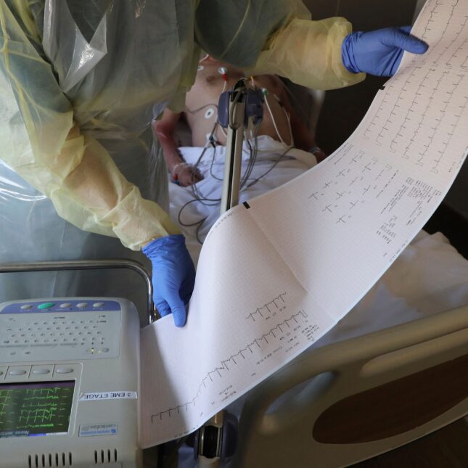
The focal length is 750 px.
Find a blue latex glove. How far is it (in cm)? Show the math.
Position in the image: (171, 276)
Edge pixels: (167, 236), (177, 326)
Size in the image = √((177 - 167)² + (326 - 236)²) = 91 px
True size ≈ 16.0 cm
Distance = focal length · true size / size in the image = 750 · 16.0 / 91 = 131.9 cm
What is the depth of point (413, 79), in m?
1.211
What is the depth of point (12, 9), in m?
1.174
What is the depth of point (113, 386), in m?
1.131
